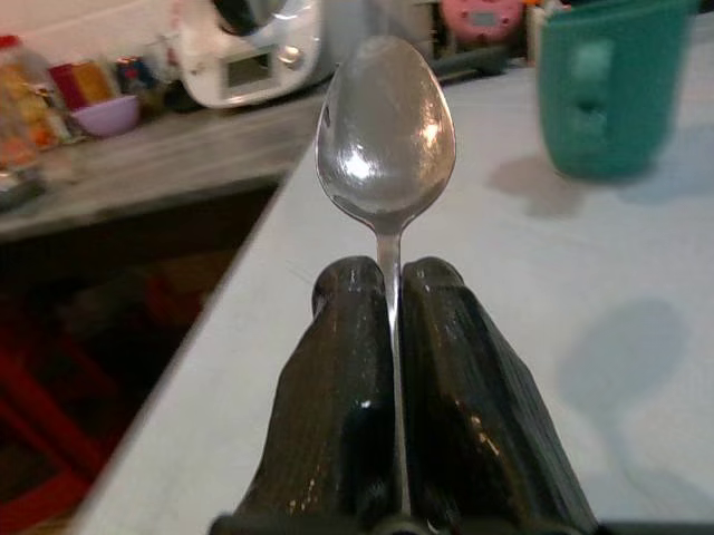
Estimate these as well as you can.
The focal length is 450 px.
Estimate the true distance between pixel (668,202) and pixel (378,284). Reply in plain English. The segment joining pixel (668,202) and pixel (378,284) has a length of 9.9 inches.
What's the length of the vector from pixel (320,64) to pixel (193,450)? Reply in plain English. The vector from pixel (320,64) to pixel (193,450) has a length of 32.0 inches.
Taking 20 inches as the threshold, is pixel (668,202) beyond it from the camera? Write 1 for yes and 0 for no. 0
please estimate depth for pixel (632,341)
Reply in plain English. In this image, the depth of pixel (632,341) is roughly 7.1 inches.
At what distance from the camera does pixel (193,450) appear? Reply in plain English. Relative to the camera, pixel (193,450) sits at a depth of 7.1 inches.
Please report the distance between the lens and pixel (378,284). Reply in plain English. The depth of pixel (378,284) is 3.5 inches.
